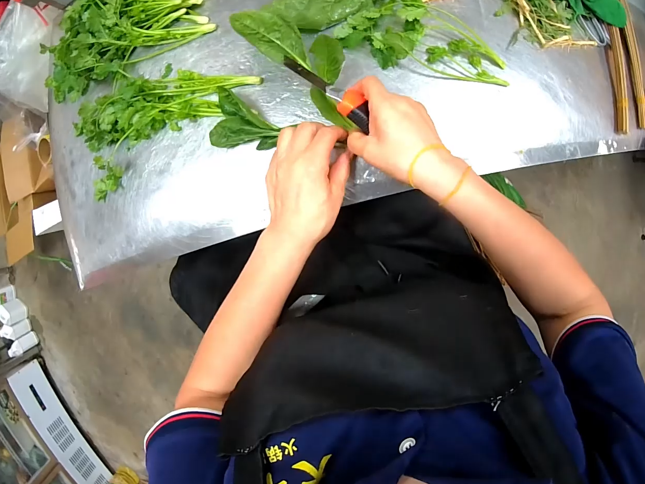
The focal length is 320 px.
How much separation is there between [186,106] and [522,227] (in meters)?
0.382

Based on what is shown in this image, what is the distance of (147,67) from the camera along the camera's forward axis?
0.365 metres

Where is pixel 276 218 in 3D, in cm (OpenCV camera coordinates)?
(-4.5, -2.3, 30.9)

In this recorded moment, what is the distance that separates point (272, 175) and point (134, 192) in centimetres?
22.5

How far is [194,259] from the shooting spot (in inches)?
23.80

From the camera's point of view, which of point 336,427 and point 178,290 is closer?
point 336,427

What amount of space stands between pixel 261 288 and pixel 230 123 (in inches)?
7.70

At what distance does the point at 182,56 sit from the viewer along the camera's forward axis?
0.357m

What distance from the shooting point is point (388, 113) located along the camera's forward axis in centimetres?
26.0

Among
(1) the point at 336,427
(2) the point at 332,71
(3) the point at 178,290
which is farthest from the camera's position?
(3) the point at 178,290

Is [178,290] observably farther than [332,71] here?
Yes

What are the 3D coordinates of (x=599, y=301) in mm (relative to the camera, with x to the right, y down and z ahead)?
(253, 48, 206)

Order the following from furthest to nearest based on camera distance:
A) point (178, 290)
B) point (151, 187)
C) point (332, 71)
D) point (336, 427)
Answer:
1. point (178, 290)
2. point (151, 187)
3. point (332, 71)
4. point (336, 427)

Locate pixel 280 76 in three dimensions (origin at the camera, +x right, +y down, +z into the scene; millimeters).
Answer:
(-51, -200, 347)

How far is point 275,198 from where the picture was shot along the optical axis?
31.0 centimetres

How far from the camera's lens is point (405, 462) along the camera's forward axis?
13.3cm

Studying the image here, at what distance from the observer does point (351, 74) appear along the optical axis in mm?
342

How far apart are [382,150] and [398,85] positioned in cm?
12.6

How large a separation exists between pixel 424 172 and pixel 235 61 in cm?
27.7

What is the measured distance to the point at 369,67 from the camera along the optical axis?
33.9 cm

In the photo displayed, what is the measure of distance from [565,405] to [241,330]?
0.274 m

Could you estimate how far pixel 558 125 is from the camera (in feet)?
1.038
